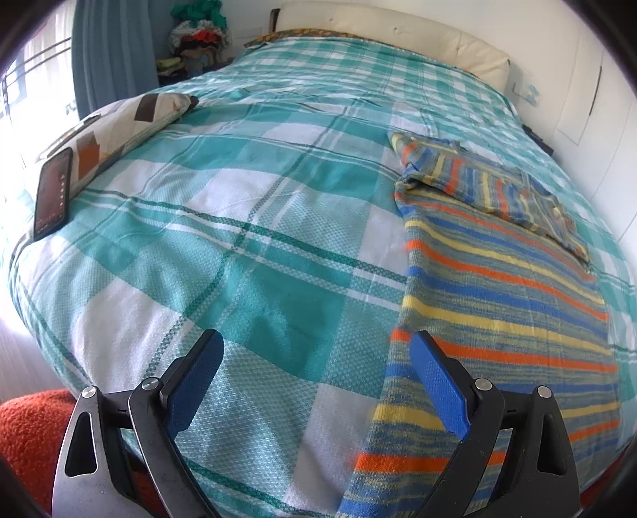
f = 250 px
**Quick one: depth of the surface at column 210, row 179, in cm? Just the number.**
23.6

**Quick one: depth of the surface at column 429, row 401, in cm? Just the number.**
11.2

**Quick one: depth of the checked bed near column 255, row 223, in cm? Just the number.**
19.5

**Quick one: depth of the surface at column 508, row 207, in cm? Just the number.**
24.9

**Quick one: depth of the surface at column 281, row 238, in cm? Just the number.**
18.7

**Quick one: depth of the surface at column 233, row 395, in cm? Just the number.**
10.7

